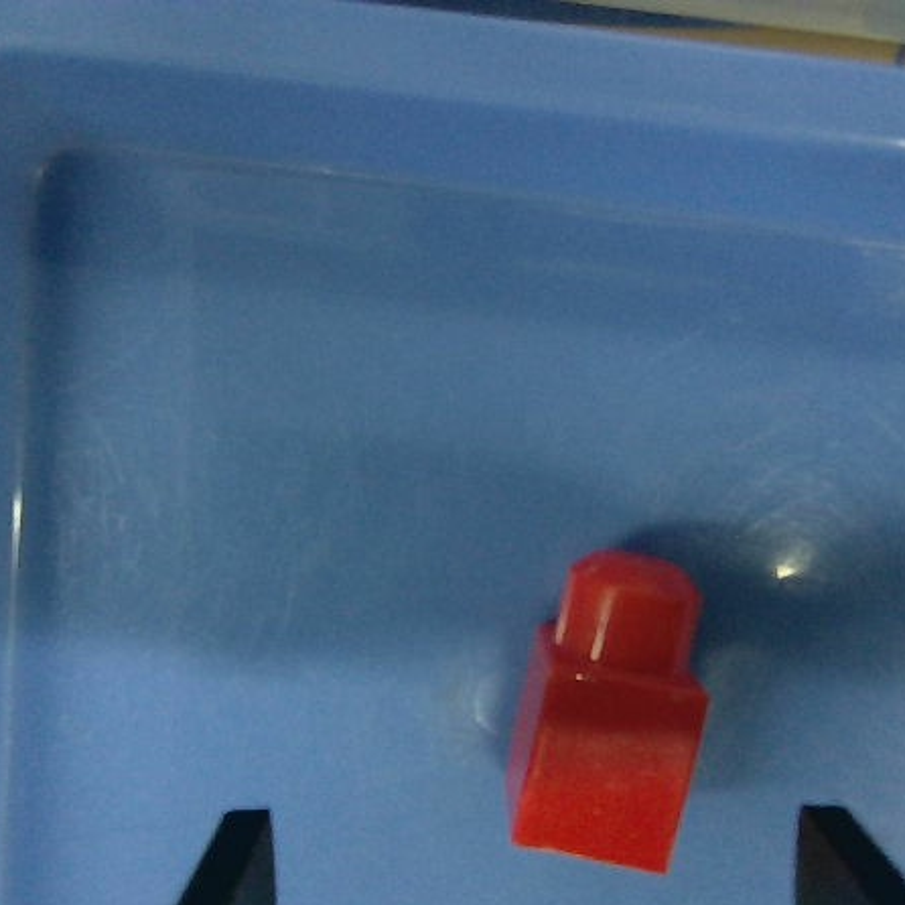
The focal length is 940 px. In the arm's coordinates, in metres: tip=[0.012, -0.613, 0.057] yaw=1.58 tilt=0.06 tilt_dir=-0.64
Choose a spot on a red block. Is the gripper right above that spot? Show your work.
Red block: pixel (607, 711)
Where the gripper would land: (535, 769)
Error right in the picture ≈ 0.013 m
Error up in the picture ≈ 0.012 m
Picture right, in the arm's axes = (cos(yaw), sin(yaw)) = (cos(1.58), sin(1.58)) = (-0.009, 1.000)
Picture up, in the arm's axes = (-sin(yaw), cos(yaw)) = (-1.000, -0.009)
Move = error right × picture right + error up × picture up = 0.013 × (-0.009, 1.000) + 0.012 × (-1.000, -0.009) = (-0.012, 0.013) m
New position = tip + move = (0.012, -0.613) + (-0.012, 0.013) = (0.000, -0.600) m
Distance to move = √((-0.012)² + 0.013²) = 0.018 m
Lined up (within 0.02 m)? 0.018 < 0.02, so yes
